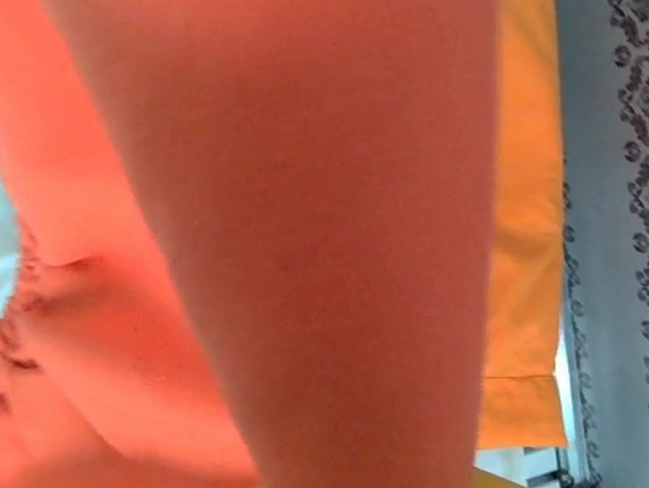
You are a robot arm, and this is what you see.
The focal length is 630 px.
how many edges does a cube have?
A cube has 12 edges.
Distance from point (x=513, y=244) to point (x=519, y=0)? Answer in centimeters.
13.4
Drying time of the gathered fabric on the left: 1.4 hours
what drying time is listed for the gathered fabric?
The listed drying time is 1.4 hours.
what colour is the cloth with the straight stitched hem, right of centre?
Bright orange
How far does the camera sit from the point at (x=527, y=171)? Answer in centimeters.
35.4
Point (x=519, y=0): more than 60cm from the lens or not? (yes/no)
no
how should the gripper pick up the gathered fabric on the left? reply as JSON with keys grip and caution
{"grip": "pinch a fold of the fabric and lift slowly", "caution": "avoid snagging or overstretching the gathered edge"}
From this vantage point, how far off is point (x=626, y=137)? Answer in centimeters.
37.9
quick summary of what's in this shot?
A close-up of coral and orange fabric, with a blurry reddish-brown shape across the middle and a pale patterned surface on the right.
